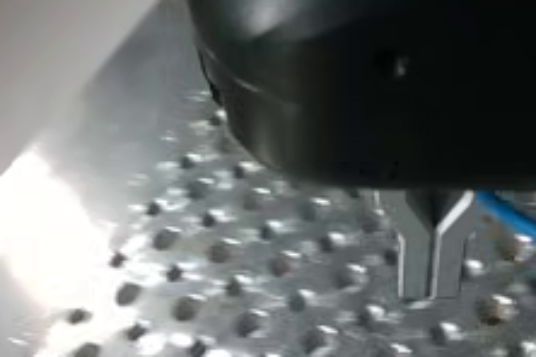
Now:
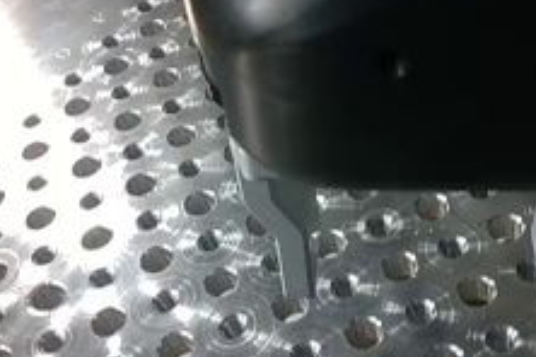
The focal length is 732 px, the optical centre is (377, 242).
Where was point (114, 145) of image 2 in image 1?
[212, 281]
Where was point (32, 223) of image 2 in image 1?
out of view
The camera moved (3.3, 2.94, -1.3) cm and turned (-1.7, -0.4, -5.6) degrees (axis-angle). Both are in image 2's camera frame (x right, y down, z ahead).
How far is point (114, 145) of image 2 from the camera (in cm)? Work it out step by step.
In image 1: (212, 281)
Lens distortion: small
With the camera's turn undone = (212, 281) rotated by (1.7, 0.4, 5.6) degrees = (216, 243)
Parallax in x = 216 − 114 = 102 px
Pixels from centre = 216 − 377 = -161 px
Depth = (focal length × move right − pixels from centre × move ahead) ÷ parallax = (732 × 3.3 − (-161) × (-1.3)) ÷ 102 = (2415.6 − 209.3) ÷ 102 = 2206.3 ÷ 102 = 21.6 cm
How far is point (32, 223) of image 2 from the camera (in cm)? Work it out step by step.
In image 1: out of view, so can't triangulate
Depth ≈ 20.4 cm
